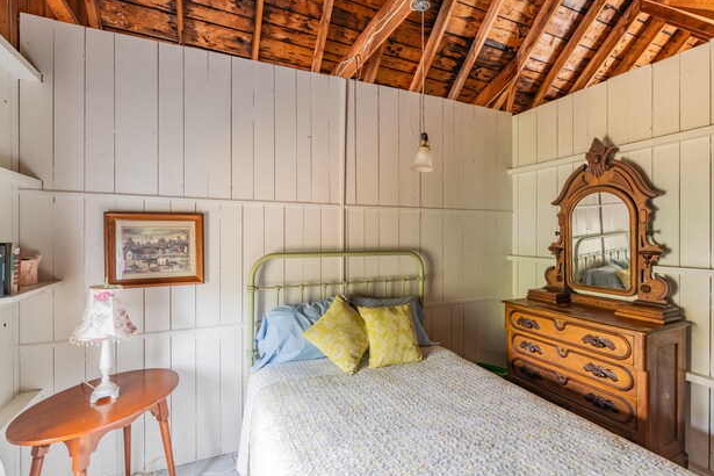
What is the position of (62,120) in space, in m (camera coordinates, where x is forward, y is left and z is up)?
(2.06, 1.76, 0.71)

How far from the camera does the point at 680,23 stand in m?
2.63

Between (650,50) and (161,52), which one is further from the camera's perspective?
(650,50)

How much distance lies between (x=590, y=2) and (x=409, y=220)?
243 centimetres

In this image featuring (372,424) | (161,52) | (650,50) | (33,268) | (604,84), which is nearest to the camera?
(372,424)

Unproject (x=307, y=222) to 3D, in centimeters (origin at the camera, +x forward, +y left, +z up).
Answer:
(272, 39, 12)

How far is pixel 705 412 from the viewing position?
7.55ft

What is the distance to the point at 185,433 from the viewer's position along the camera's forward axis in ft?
7.68

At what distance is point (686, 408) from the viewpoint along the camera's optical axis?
2.37m

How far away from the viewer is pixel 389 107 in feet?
9.94

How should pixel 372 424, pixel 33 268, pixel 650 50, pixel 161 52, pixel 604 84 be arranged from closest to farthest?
pixel 372 424, pixel 33 268, pixel 161 52, pixel 604 84, pixel 650 50

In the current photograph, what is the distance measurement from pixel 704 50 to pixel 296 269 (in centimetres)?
313

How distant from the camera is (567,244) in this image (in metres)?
3.03

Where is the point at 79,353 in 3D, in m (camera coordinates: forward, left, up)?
(2.11, 1.68, -0.70)

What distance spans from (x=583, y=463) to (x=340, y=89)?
272 centimetres

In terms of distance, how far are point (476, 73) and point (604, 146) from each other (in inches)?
57.6

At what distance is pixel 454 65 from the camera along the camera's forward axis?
341cm

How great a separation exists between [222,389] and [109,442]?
2.26 feet

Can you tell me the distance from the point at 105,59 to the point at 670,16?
159 inches

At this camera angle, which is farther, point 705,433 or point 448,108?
point 448,108

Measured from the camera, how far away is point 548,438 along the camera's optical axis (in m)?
1.49

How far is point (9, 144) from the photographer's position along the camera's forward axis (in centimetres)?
190
